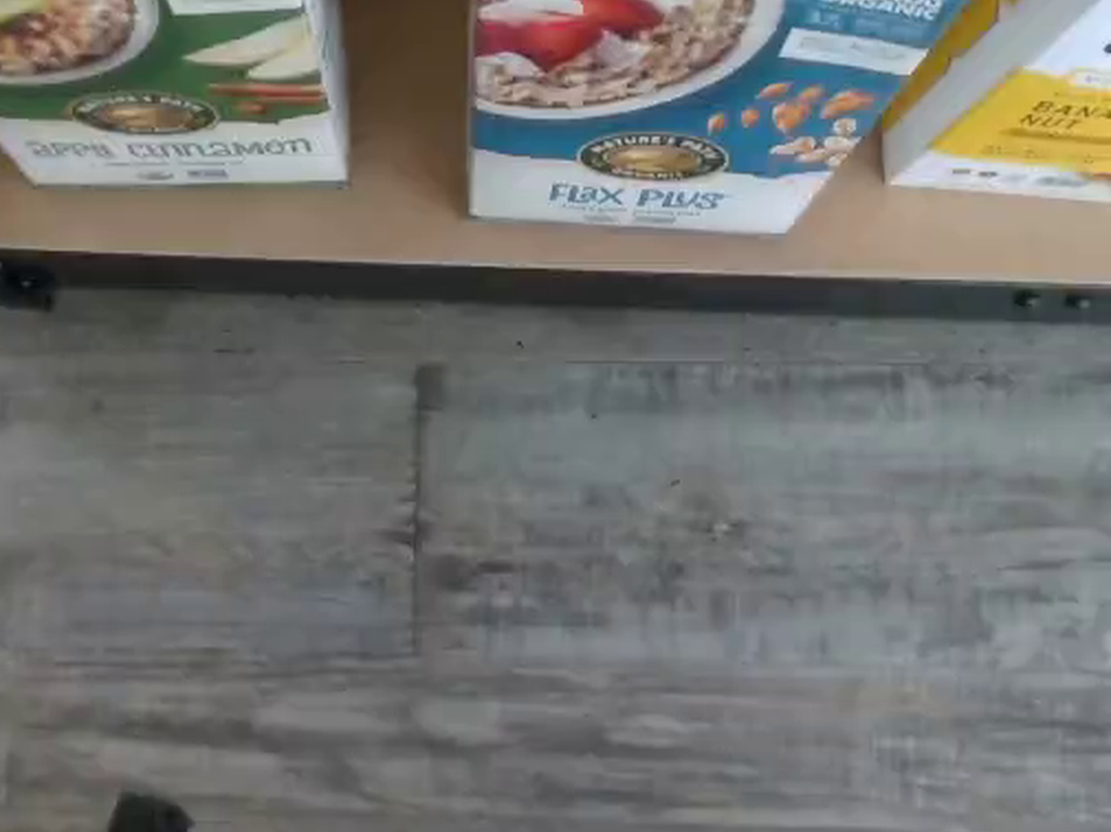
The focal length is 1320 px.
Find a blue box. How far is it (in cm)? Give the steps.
Pixel: (707, 64)
Edge pixels: (471, 71), (914, 71)
Apparent size = 914 - 471 = 443 px
Real size ~ 12.5 cm
Distance from the camera = focal length * real size / apparent size = 1320 * 12.5 / 443 = 37.2 cm
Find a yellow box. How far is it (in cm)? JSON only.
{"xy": [1024, 106], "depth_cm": 43.3}
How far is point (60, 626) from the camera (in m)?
0.602
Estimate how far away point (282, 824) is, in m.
0.590
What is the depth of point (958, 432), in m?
0.594
